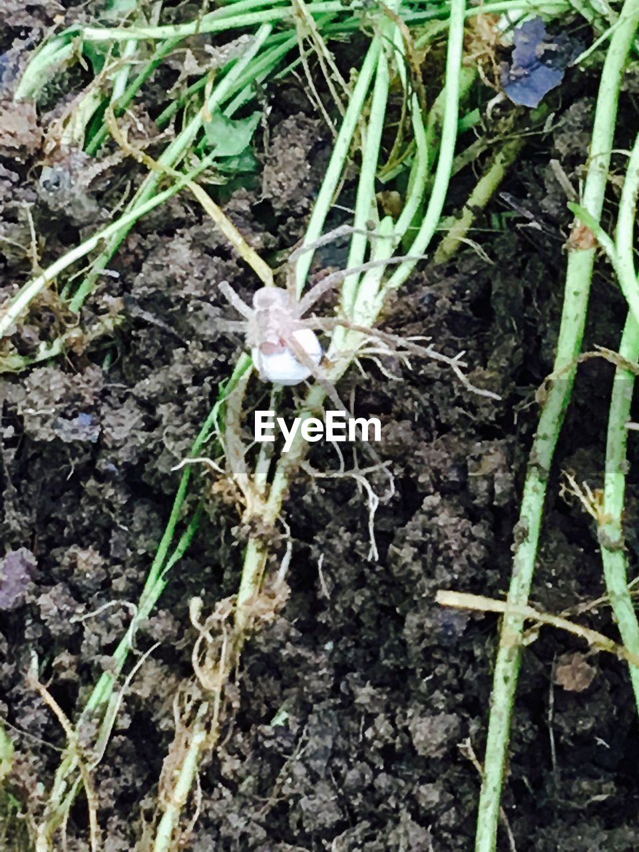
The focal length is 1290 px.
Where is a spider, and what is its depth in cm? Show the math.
Position in the image: (295, 331)
Endpoints: (227, 320), (498, 397)
Size in pixels = √((498 - 227)² + (397 - 320)²) = 282 px
Actual size ≈ 3.6 cm
Depth = focal length · actual size / size in pixels = 1290 · 3.6 / 282 = 16.5 cm
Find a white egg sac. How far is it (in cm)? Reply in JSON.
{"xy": [288, 359], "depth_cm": 16.4}
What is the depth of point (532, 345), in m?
0.173
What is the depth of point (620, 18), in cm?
16.5
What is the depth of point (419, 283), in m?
0.175
